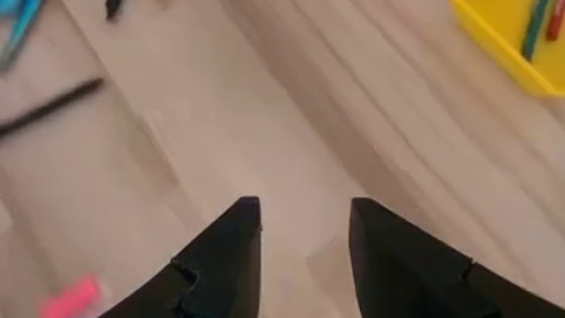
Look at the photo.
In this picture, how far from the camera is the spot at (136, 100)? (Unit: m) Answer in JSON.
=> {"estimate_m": 0.433}
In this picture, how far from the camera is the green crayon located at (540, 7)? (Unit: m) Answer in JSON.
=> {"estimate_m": 0.384}
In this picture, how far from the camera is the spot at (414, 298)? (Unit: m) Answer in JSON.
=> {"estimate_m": 0.075}
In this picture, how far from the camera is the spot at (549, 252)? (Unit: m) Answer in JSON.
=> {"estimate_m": 0.362}
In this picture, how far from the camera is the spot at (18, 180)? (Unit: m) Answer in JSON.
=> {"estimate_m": 0.436}
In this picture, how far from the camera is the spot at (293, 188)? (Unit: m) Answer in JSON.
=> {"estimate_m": 0.397}
